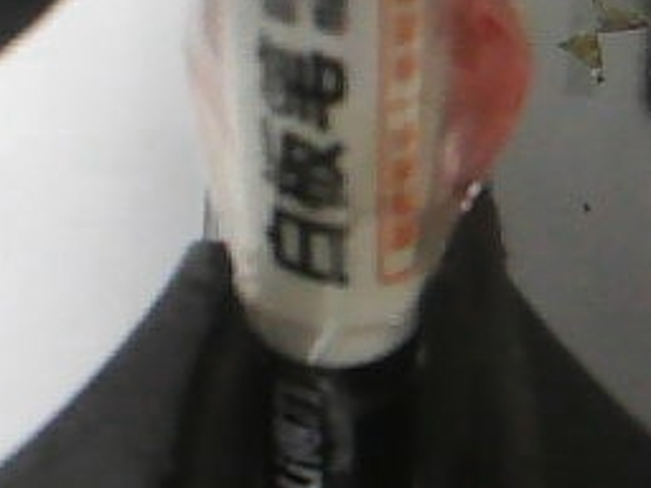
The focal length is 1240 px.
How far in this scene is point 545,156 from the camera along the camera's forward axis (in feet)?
3.54

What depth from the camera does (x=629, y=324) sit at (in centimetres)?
104.8

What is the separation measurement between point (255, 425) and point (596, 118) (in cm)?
99.7

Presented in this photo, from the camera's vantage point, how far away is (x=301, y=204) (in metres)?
0.10

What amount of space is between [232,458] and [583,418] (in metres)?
0.03

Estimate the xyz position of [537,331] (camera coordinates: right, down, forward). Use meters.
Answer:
(0.017, 0.007, 0.101)

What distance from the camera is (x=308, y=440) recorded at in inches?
4.44

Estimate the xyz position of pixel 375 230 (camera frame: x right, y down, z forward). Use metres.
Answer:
(0.004, -0.001, 0.099)

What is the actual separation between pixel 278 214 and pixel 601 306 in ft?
3.23

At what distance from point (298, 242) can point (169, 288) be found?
0.02 metres

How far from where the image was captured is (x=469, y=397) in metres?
0.10

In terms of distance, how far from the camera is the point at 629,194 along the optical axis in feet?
3.47

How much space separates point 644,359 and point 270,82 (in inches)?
39.06

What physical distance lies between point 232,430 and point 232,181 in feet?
0.06

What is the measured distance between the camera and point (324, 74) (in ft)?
0.30

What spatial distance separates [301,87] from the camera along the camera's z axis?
9.1 cm

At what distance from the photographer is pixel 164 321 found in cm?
10.6

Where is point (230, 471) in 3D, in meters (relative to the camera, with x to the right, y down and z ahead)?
(-0.007, 0.017, 0.100)
